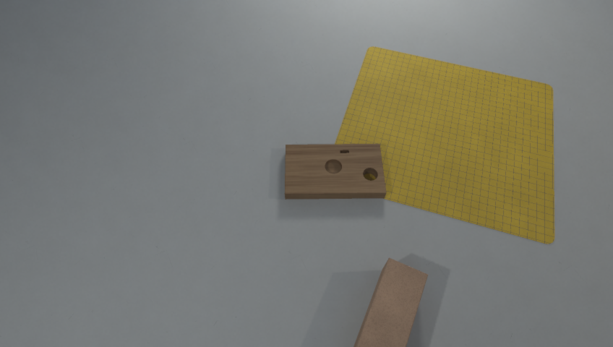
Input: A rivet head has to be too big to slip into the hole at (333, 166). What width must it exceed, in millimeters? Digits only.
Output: 22
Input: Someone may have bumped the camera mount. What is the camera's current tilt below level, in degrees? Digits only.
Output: 59
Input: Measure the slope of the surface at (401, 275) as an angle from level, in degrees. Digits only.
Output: 0
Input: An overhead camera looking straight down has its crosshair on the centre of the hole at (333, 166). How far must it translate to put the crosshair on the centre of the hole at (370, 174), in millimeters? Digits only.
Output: 47
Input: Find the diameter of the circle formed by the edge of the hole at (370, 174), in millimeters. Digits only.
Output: 19
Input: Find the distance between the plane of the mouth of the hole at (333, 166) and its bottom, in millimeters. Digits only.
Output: 7
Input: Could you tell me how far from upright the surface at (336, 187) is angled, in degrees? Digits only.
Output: 90
